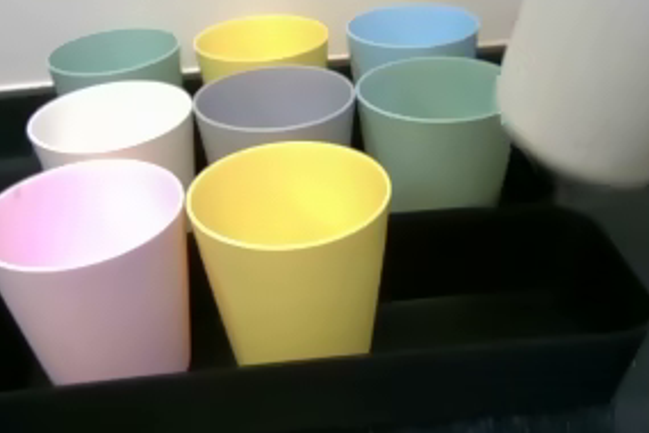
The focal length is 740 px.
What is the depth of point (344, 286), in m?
0.27
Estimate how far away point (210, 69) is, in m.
0.44
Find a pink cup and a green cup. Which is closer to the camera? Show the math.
Pink cup: at (85, 265), depth ≈ 25.3 cm
Green cup: at (433, 128), depth ≈ 34.9 cm
Comparison: 25.3 < 34.9
Closer: pink cup
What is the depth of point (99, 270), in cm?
25.6
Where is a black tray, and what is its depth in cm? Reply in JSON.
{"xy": [570, 313], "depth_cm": 35.2}
